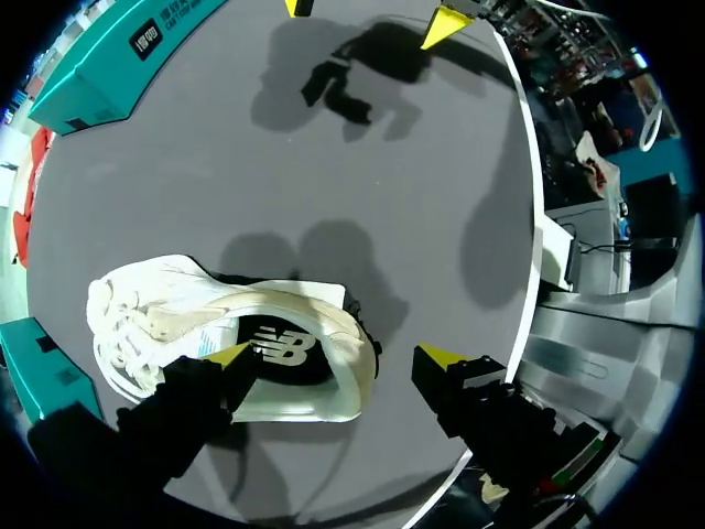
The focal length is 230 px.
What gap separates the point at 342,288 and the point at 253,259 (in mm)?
85

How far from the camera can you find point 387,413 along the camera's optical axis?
22.6cm

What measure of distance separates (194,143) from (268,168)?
98mm

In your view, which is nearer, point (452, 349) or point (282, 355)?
point (282, 355)

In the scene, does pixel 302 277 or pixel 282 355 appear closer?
pixel 282 355

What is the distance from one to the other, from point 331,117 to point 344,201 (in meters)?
0.098

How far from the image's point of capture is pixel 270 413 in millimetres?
127

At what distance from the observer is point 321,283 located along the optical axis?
20.2 centimetres

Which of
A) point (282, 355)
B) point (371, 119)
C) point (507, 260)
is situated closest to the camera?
point (282, 355)

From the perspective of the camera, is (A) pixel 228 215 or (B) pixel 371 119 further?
(B) pixel 371 119

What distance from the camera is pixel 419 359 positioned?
99 mm

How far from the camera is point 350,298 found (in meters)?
0.219

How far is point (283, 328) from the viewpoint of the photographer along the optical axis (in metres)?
0.177

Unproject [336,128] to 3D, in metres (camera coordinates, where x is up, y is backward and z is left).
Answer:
(0.140, -0.217, 0.006)

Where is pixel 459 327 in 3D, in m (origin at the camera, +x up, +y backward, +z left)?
(-0.076, -0.238, -0.136)

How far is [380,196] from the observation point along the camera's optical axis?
22.3 cm

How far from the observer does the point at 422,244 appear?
230 millimetres

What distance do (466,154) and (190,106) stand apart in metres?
0.349

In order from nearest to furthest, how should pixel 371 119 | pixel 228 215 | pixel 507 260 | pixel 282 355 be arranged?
pixel 282 355 < pixel 228 215 < pixel 371 119 < pixel 507 260

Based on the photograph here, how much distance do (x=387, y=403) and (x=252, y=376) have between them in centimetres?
18.5

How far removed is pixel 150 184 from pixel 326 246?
0.713ft

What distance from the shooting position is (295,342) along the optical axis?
0.179 metres

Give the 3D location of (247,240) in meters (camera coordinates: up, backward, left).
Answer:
(0.020, -0.205, 0.088)
